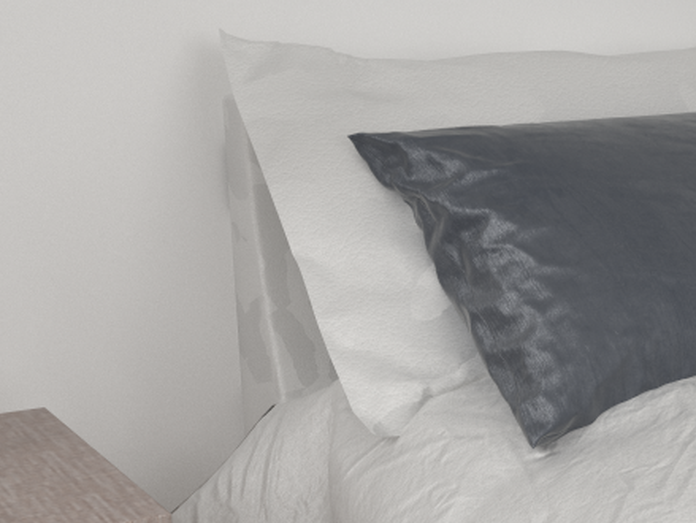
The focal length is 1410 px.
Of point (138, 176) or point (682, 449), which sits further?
point (138, 176)

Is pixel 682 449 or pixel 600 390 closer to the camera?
pixel 682 449

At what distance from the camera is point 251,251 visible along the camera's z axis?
1970 mm

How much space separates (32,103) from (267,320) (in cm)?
44

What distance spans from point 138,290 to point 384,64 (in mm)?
476

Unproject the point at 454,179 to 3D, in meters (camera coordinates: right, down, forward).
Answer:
(0.12, -0.10, 1.67)

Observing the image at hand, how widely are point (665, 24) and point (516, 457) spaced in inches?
42.9

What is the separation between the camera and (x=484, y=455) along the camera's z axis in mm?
1506

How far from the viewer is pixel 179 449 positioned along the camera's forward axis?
6.73ft

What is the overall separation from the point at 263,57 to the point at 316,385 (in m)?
0.46

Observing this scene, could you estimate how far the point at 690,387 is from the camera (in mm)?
1522

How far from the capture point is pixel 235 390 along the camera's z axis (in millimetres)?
2079

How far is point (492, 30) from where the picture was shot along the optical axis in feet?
7.25

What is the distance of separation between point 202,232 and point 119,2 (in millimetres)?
353

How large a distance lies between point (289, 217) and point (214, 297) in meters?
0.34

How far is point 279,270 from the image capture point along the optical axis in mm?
1960

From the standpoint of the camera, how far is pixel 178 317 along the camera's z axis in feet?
6.66

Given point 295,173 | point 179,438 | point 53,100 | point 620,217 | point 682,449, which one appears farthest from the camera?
point 179,438

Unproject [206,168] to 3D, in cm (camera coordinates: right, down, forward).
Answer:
(-20, -13, 203)

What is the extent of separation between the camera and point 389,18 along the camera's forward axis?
2.13 meters

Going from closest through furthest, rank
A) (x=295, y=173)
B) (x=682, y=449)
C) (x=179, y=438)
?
(x=682, y=449)
(x=295, y=173)
(x=179, y=438)

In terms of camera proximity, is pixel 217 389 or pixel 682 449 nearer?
pixel 682 449

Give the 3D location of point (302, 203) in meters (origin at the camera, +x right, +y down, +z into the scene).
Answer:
(-0.06, -0.07, 1.76)
